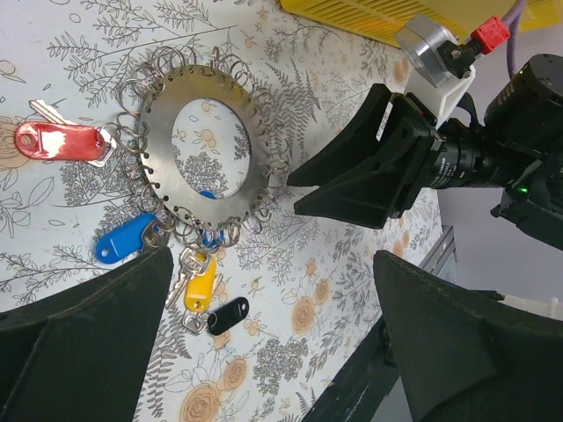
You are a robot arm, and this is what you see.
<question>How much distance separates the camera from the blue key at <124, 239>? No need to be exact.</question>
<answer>23cm</answer>
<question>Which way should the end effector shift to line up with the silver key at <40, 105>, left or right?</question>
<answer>Left</answer>
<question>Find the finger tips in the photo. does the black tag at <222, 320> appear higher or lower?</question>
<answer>Lower</answer>
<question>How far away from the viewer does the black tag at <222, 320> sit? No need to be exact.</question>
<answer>30cm</answer>
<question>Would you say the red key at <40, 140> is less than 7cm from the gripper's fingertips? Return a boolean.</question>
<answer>False</answer>
